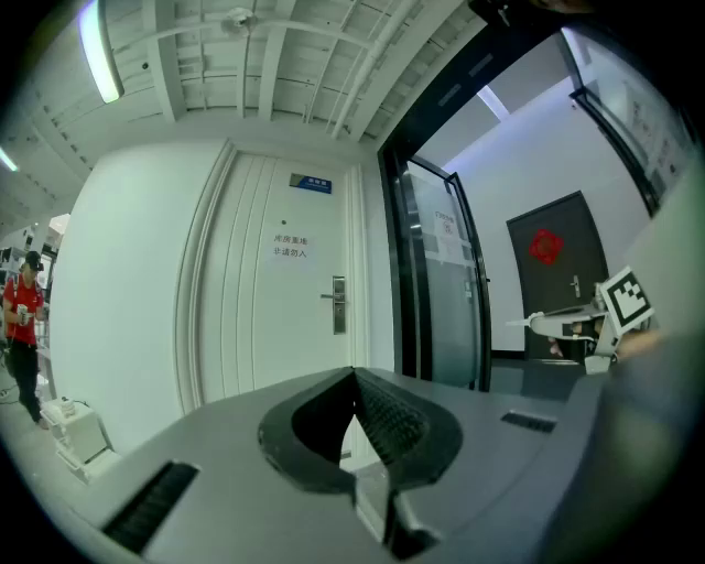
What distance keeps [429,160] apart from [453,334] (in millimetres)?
2102

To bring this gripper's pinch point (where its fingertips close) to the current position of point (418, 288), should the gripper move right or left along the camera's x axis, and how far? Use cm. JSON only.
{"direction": "right", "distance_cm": 37.6}

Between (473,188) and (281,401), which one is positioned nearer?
(281,401)

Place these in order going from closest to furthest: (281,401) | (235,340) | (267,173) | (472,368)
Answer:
1. (281,401)
2. (235,340)
3. (267,173)
4. (472,368)

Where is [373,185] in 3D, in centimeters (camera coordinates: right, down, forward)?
(17.0, -84.3, 131.7)

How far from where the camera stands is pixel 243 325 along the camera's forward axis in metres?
0.73

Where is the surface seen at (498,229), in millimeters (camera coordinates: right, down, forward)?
(1597, -588, 1456)

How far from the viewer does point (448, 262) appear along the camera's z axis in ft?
3.92

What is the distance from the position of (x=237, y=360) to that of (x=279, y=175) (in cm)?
118.7

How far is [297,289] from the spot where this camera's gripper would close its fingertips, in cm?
84.7

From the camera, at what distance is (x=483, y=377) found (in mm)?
1158

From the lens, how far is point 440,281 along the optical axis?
109.4 cm

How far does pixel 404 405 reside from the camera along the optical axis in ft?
0.20

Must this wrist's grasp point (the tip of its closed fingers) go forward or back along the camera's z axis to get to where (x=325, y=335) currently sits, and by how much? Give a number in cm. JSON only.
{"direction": "forward", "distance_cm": 78.9}

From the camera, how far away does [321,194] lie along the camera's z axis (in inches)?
43.30

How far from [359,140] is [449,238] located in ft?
4.48

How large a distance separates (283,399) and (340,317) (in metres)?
0.90

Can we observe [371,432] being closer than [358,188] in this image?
Yes

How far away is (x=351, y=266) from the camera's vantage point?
3.401 ft

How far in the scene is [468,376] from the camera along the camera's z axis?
3.586ft

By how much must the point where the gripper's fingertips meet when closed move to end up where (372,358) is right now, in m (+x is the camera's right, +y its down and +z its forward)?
(0.104, 0.409, 0.841)

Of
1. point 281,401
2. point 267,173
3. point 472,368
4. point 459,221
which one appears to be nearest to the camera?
point 281,401

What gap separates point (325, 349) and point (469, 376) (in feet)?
3.94

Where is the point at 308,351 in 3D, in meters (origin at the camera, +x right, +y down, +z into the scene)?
(-0.244, 0.375, 0.840)

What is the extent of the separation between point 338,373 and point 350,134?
6.501ft

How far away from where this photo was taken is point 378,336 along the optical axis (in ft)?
3.29
